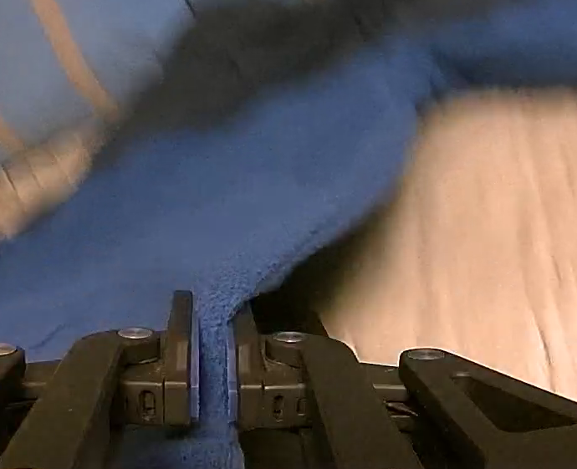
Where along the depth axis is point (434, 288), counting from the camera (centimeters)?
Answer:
35.7 cm
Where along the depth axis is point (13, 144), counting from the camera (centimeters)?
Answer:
95.6 cm
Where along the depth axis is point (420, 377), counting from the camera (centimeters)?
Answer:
8.7 cm
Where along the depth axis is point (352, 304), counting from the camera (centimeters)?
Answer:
38.9 cm
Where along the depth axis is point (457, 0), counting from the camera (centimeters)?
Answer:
48.0 cm
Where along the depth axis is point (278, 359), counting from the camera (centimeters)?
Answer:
10.3 cm
